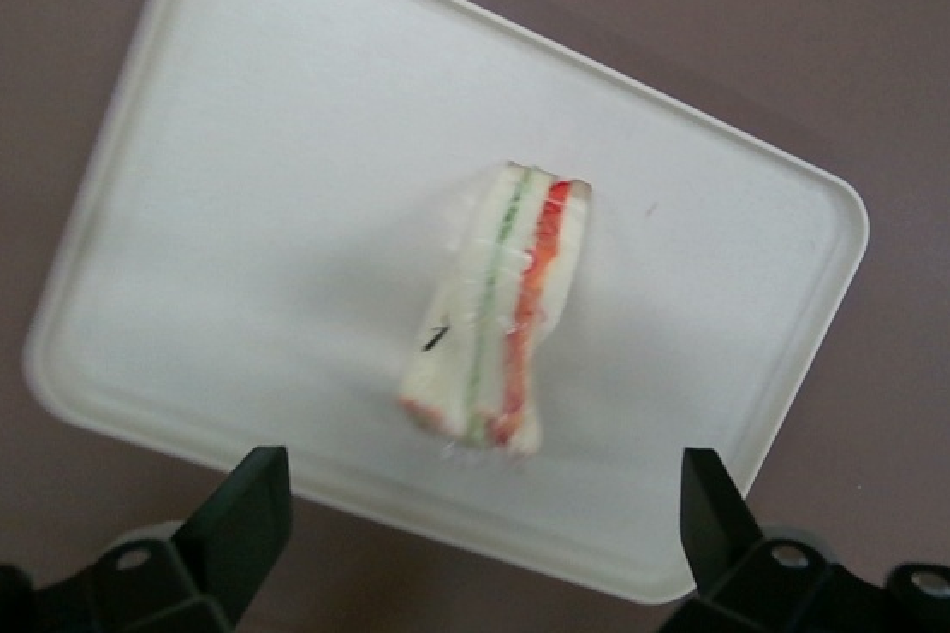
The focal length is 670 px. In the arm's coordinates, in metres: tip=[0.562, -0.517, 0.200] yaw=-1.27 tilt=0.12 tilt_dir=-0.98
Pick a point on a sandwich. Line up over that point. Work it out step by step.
Sandwich: at (502, 315)
Where the gripper would land: (473, 298)
Gap right in the picture ≈ 0.016 m
Gap up in the picture ≈ -0.009 m
Picture right, in the arm's axes = (cos(yaw), sin(yaw)) = (cos(-1.27), sin(-1.27)) = (0.296, -0.955)
Picture up, in the arm's axes = (-sin(yaw), cos(yaw)) = (0.955, 0.296)
Move = gap right × picture right + gap up × picture up = 0.016 × (0.296, -0.955) + (-0.009) × (0.955, 0.296) = (-0.004, -0.018) m
Target = tip + move = (0.562, -0.517) + (-0.004, -0.018) = (0.558, -0.535) m
Length of the move = √((-0.004)² + (-0.018)²) = 0.018 m
Lined up before moving (within 0.02 m)? 0.018 < 0.02, so yes
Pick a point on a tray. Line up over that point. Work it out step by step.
Tray: at (245, 136)
Where the gripper would land: (473, 298)
Gap right in the picture ≈ -0.108 m
Gap up in the picture ≈ 0.086 m
Picture right, in the arm's axes = (cos(yaw), sin(yaw)) = (cos(-1.27), sin(-1.27)) = (0.296, -0.955)
Picture up, in the arm's axes = (-sin(yaw), cos(yaw)) = (0.955, 0.296)
Move = gap right × picture right + gap up × picture up = -0.108 × (0.296, -0.955) + 0.086 × (0.955, 0.296) = (0.050, 0.129) m
Target = tip + move = (0.562, -0.517) + (0.050, 0.129) = (0.612, -0.388) m
Length of the move = √(0.050² + 0.129²) = 0.138 m
Lined up before moving (within 0.02 m)? 0.138 ≥ 0.02, so no
